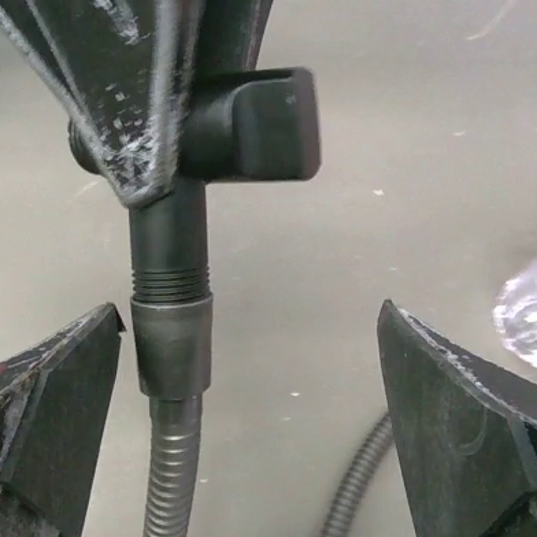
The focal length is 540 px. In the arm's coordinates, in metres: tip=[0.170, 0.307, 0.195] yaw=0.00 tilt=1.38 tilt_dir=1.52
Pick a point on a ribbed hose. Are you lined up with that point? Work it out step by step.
Ribbed hose: at (171, 467)
Spot straight below the gripper: (179, 432)
Offset right in the image ≈ -0.016 m
Offset up in the image ≈ -0.037 m
Image right, in the arm's axes = (cos(yaw), sin(yaw)) = (cos(0.00), sin(0.00)) = (1.000, 0.000)
Image up, in the arm's axes = (-sin(yaw), cos(yaw)) = (0.000, 1.000)
Move = offset right × image right + offset up × image up = -0.016 × (1.000, 0.000) + (-0.037) × (0.000, 1.000) = (-0.016, -0.037) m
Target = tip + move = (0.170, 0.307) + (-0.016, -0.037) = (0.154, 0.270) m
Length of the move = √((-0.016)² + (-0.037)²) = 0.040 m
Lined up (within 0.02 m)? 0.040 ≥ 0.02, so no
